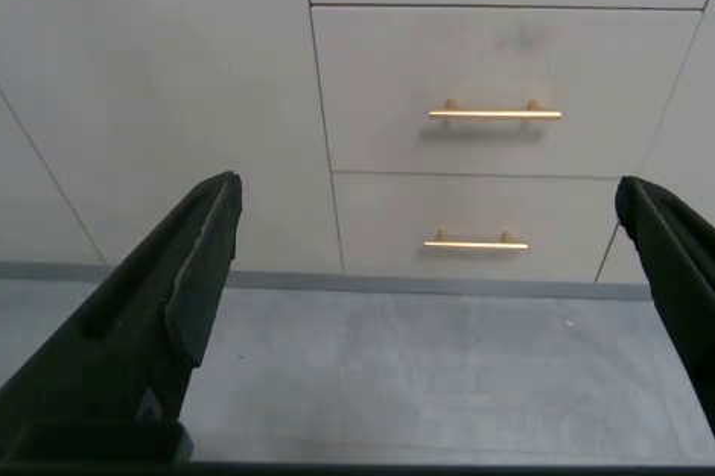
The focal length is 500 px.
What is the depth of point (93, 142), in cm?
59.3
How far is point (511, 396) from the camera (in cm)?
69.7
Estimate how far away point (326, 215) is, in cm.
66.3
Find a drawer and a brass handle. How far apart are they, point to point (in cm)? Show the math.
Drawer: at (583, 60), depth ≈ 50.1 cm
Brass handle: at (508, 242), depth ≈ 68.1 cm
Gap in the image plane ≈ 20.3 cm
Depth gap = 68.1 - 50.1 = 18.0 cm
Total distance = √(gap in the image plane² + depth gap²) = √(20.3² + 18.0²) = 27.1 cm
